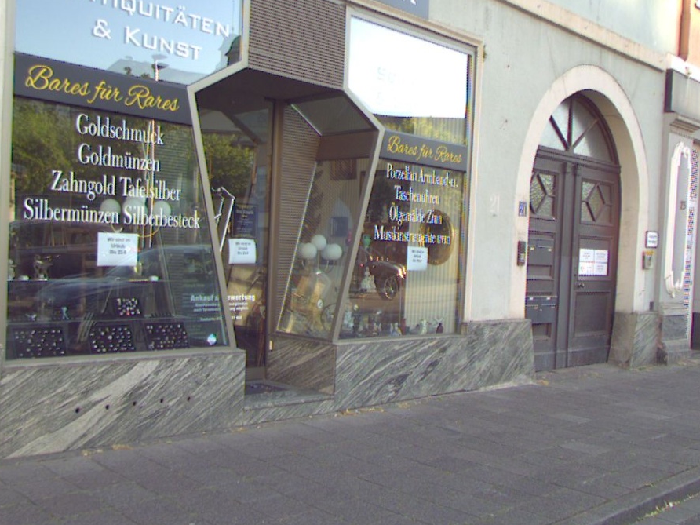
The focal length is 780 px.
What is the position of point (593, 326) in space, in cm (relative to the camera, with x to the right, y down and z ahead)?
(309, 79, 1026)

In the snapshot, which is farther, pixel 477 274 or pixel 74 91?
pixel 477 274

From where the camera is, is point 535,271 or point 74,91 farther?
point 535,271

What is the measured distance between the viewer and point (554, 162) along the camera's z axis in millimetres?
9389

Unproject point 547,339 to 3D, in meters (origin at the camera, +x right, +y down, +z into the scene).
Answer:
(2.31, 0.87, 9.40)

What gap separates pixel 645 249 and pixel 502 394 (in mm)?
4085

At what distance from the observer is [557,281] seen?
374 inches

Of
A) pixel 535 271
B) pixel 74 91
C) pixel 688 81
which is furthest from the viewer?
pixel 688 81

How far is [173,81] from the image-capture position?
5189 mm

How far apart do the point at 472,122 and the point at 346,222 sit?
2.79m

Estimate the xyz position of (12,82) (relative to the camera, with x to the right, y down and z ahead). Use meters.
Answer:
(-2.01, -1.04, 4.51)

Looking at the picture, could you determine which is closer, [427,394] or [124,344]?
[124,344]

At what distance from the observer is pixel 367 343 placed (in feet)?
21.7

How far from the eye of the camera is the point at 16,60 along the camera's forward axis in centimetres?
446

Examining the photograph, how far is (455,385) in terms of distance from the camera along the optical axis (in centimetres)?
759

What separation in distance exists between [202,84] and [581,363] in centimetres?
622

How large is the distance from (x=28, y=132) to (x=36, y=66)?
641 cm

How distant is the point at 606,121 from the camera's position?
10262 millimetres

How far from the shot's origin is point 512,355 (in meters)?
8.27

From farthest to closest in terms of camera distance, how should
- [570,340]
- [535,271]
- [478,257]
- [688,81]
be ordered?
[688,81], [570,340], [535,271], [478,257]

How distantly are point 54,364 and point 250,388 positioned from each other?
6.94 feet

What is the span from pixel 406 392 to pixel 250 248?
187 cm

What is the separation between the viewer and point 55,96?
460 cm
